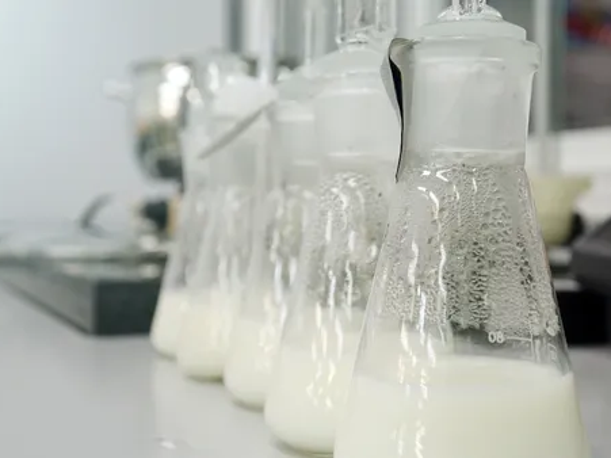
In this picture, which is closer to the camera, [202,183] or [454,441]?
[454,441]

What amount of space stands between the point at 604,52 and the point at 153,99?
66cm

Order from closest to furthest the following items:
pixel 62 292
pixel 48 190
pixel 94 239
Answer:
pixel 62 292 → pixel 94 239 → pixel 48 190

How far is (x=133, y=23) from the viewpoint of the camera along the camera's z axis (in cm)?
252

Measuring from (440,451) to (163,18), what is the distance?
2330 millimetres

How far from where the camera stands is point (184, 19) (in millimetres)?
2593

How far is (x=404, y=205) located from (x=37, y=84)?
7.19 ft

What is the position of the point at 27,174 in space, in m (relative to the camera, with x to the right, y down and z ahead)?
(-0.68, -0.13, 2.43)

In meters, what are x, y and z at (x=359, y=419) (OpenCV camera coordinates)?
(0.02, 0.07, 0.37)

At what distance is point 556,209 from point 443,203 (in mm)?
632

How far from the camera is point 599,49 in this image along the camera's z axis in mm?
1430

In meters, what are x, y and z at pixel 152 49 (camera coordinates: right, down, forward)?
(-0.39, -0.46, 2.54)

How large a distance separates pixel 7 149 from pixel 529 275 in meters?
2.19

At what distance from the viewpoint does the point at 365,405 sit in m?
0.37

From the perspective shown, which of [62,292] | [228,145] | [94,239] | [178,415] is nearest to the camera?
[178,415]

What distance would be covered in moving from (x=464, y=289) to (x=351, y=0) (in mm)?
177

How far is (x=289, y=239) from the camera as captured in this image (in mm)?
572

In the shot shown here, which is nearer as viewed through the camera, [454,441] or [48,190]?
[454,441]

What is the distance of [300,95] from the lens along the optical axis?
0.54 m

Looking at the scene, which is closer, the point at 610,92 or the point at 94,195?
the point at 610,92

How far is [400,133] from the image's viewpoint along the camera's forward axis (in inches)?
16.4

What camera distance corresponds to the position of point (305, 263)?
0.48 meters

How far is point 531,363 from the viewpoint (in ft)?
1.24
